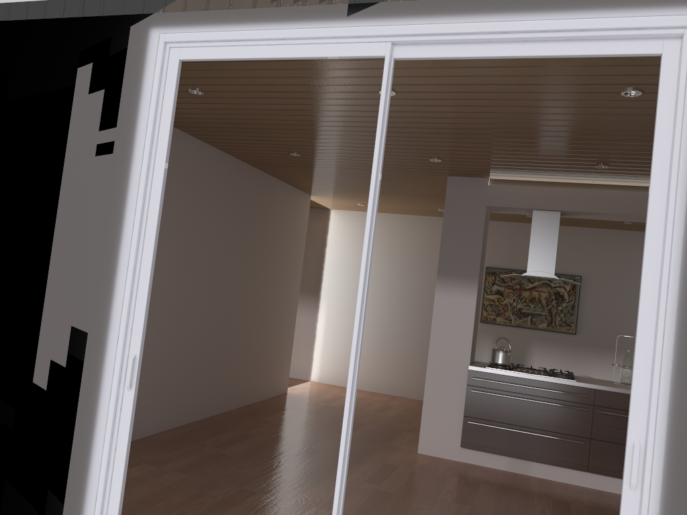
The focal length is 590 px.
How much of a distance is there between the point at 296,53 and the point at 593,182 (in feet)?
12.1

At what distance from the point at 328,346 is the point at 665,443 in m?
7.31

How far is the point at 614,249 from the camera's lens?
8.01 meters

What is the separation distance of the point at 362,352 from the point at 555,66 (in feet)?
21.5

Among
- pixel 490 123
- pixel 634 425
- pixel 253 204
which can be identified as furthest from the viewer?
pixel 253 204

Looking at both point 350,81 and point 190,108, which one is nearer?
point 350,81

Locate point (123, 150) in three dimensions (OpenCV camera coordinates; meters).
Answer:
(-1.06, -0.52, 2.87)

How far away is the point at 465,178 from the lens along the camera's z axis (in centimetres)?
579

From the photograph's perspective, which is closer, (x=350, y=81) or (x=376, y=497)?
(x=350, y=81)

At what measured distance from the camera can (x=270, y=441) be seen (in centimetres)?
550

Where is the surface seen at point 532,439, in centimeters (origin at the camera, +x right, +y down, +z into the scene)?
(169, 163, 532)

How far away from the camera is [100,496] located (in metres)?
2.75

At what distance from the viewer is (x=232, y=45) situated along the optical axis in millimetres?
2754

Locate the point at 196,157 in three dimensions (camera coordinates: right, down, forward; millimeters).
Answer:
(-1361, -925, 5522)

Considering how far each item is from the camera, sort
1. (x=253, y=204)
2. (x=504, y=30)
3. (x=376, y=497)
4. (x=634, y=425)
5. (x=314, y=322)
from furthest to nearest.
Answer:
(x=314, y=322) → (x=253, y=204) → (x=376, y=497) → (x=504, y=30) → (x=634, y=425)

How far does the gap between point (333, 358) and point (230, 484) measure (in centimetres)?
494

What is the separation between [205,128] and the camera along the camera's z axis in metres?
5.07

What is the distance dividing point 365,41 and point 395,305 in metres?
6.61

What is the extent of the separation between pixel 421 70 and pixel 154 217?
5.25 ft

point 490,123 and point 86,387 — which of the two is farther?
point 490,123

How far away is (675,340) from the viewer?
2.05 m

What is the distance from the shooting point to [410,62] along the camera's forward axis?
10.2 ft

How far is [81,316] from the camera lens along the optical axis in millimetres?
2866
